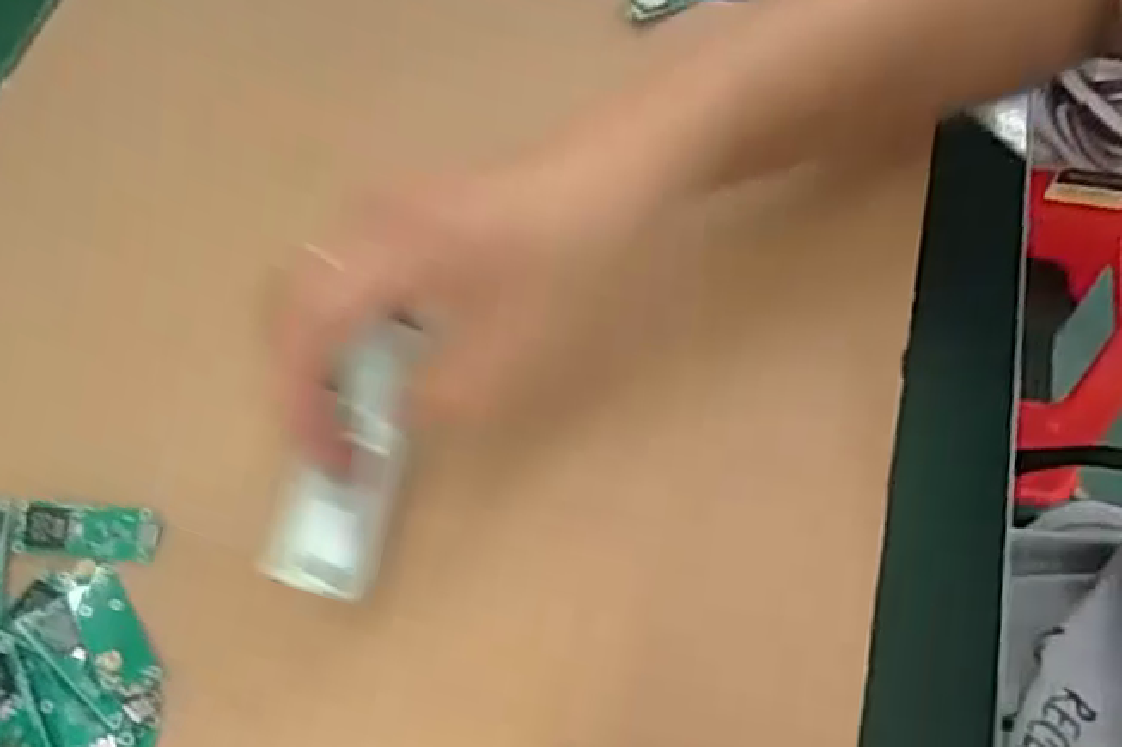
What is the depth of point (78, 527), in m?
0.330
